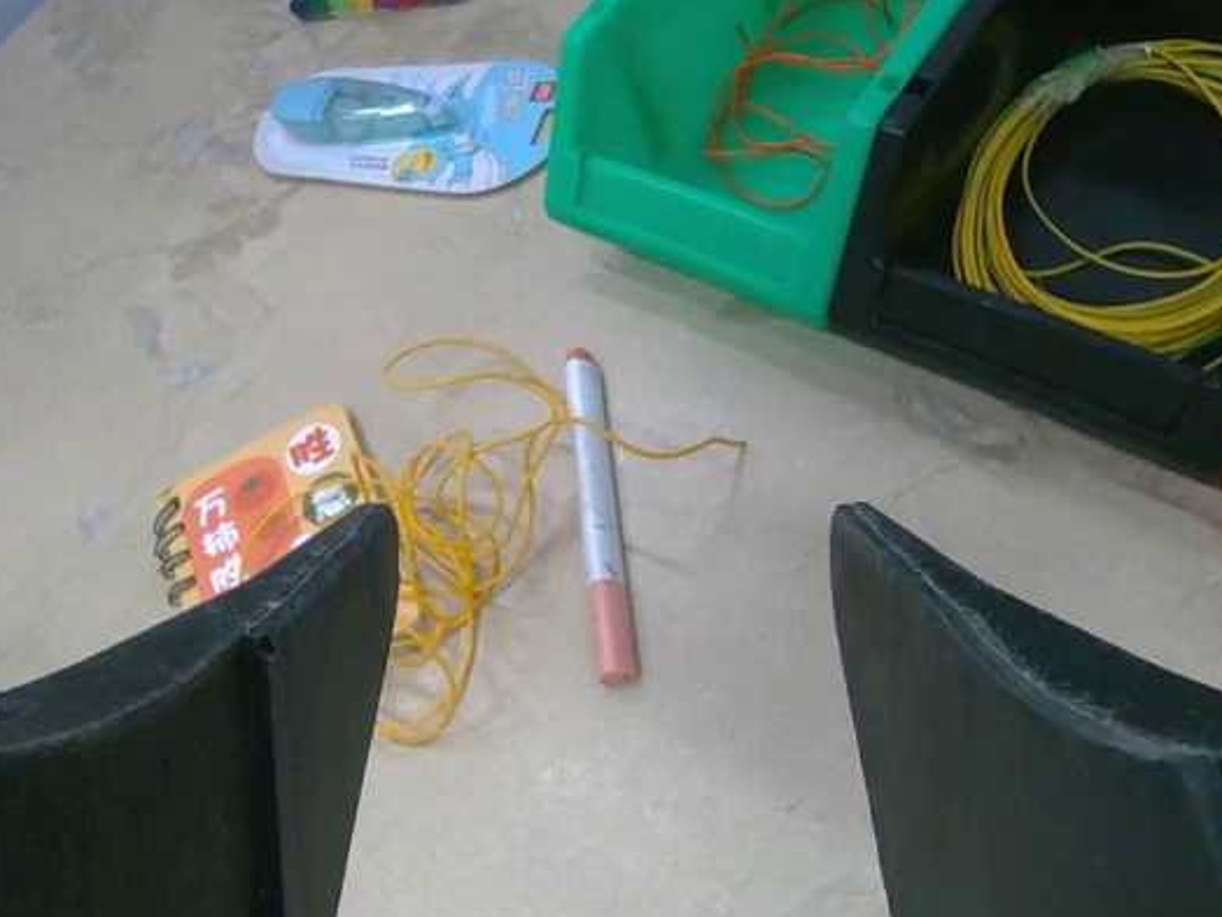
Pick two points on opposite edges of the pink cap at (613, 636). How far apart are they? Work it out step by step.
Actual span ≈ 3.3 cm
Opposite edges: (606, 579), (619, 683)
Span in pixels = √((619 - 606)² + (683 - 579)²) = 105 px
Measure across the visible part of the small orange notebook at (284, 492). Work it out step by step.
Actual span ≈ 8.2 cm
Opposite edges: (160, 559), (355, 454)
Span in pixels = √((355 - 160)² + (559 - 454)²) = 221 px
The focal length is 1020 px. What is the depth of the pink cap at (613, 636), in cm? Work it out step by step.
Distance = focal length × actual span / span in pixels = 1020 × 3.3 / 105 = 32.1 cm
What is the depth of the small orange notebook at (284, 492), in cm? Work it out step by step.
Distance = focal length × actual span / span in pixels = 1020 × 8.2 / 221 = 37.8 cm
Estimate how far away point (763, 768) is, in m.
0.29
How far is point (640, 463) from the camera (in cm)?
35.3
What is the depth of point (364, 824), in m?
0.32
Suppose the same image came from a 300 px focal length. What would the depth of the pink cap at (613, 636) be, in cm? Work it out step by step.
Distance = focal length × actual span / span in pixels = 300 × 3.3 / 105 = 9.4 cm
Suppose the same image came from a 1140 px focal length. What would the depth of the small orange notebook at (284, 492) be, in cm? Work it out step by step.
Distance = focal length × actual span / span in pixels = 1140 × 8.2 / 221 = 42.3 cm
